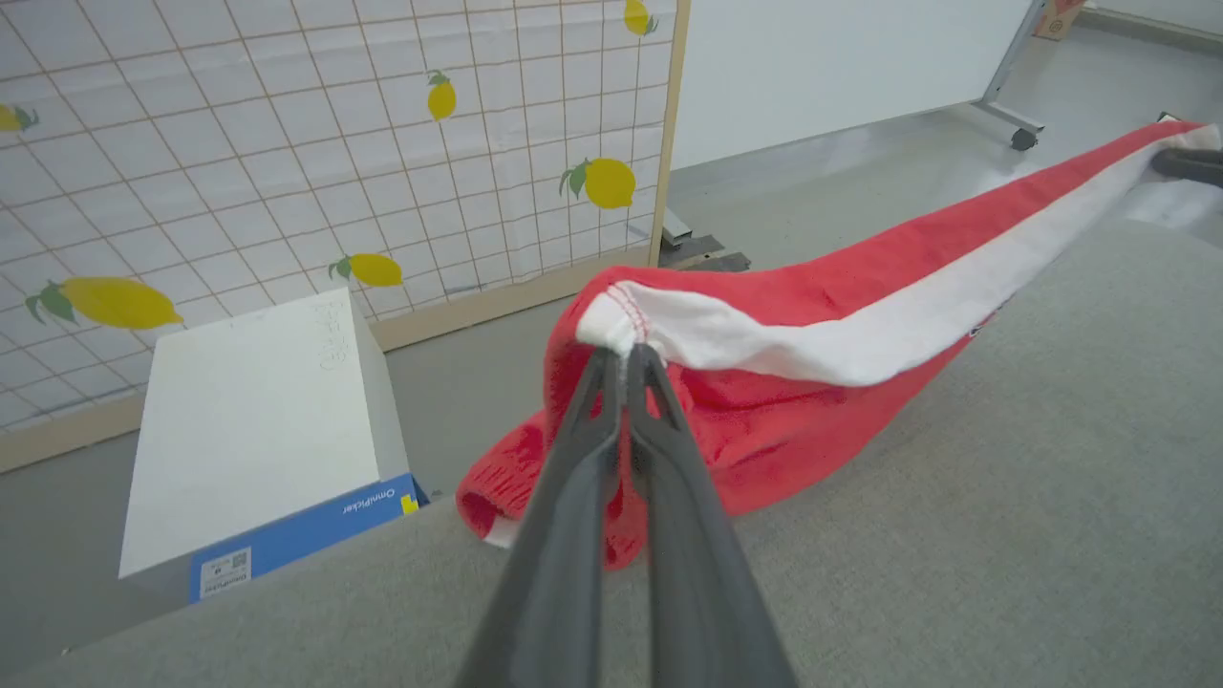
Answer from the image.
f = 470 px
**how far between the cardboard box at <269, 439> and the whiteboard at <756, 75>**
Straight line: 96.9 cm.

